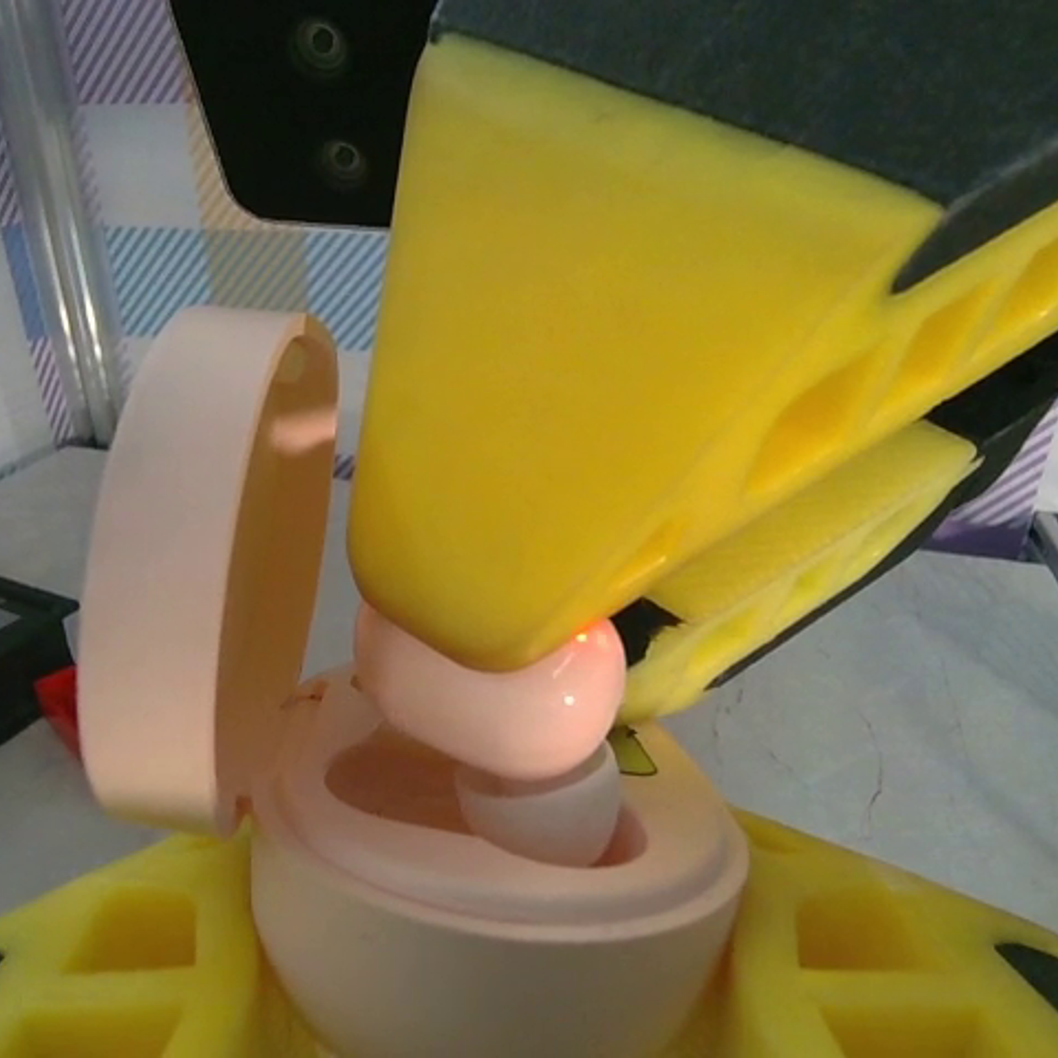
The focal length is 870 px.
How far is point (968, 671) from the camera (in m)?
0.42
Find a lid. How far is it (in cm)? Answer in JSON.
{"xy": [214, 497], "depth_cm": 4.8}
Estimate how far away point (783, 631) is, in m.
0.10
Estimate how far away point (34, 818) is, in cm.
33.5
